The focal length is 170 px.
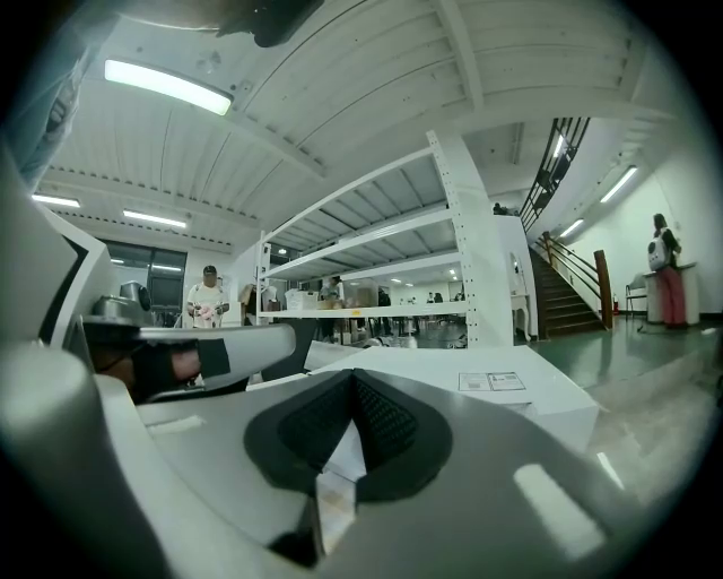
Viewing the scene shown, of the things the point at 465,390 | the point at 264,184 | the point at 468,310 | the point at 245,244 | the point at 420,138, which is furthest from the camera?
the point at 245,244

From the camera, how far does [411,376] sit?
0.867 feet

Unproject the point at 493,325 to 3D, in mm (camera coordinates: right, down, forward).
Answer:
(793, 229, 854)

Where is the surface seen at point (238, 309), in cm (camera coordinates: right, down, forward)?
(-302.8, 56.3, 372.6)

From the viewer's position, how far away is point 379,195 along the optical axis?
1.156 metres

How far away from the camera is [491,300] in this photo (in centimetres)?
87.1

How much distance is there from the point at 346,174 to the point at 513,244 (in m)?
2.921

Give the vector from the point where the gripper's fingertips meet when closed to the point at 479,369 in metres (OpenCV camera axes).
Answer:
(0.213, 0.089, 0.136)

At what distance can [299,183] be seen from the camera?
7.198 feet

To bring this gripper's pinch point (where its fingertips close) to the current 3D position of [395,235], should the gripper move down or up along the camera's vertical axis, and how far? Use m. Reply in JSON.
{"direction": "up", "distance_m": 0.348}

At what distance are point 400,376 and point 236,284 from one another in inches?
196.04

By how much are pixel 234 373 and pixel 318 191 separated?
257.5 cm

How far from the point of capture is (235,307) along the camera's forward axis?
365.5cm

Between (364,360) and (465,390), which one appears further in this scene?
(364,360)

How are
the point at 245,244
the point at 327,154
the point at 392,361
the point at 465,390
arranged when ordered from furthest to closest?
the point at 245,244 > the point at 327,154 > the point at 392,361 > the point at 465,390

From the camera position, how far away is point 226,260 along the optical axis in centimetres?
399.9

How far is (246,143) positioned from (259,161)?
0.308m

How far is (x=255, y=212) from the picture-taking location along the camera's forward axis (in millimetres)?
2742

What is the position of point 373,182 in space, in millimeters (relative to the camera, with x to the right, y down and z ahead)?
(87, -685, 1018)

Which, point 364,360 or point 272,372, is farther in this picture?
point 272,372

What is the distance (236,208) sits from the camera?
252.4 centimetres

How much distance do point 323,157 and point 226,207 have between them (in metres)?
2.044

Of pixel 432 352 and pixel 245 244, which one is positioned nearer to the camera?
pixel 432 352

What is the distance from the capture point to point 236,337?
80 mm

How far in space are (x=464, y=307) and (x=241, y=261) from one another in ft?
17.769

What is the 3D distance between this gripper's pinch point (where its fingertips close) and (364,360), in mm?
292

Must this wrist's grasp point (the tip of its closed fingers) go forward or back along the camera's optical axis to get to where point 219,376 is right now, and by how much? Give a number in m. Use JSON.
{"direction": "back", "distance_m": 0.039}
